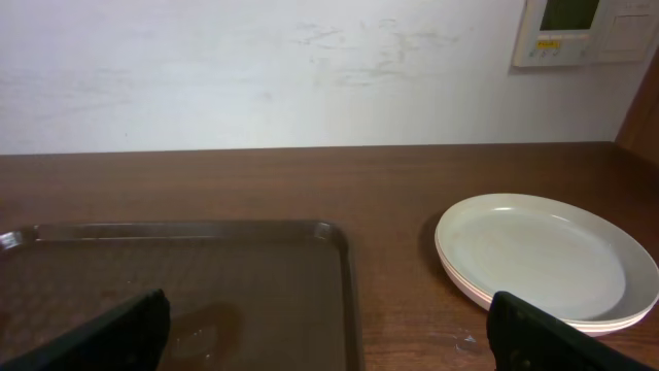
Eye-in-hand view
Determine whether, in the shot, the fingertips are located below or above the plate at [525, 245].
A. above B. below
B
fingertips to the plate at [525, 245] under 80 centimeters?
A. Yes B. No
A
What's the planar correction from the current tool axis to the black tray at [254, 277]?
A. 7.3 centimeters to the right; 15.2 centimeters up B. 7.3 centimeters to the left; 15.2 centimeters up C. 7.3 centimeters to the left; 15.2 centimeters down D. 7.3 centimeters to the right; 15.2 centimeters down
C
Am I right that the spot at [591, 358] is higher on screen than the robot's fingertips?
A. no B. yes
A
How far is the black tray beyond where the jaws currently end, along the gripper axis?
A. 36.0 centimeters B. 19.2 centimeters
B
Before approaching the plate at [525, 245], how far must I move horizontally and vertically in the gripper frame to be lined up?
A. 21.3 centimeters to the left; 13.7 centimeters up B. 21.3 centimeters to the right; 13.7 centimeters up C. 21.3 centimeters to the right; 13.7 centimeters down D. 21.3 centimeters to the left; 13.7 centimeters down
C
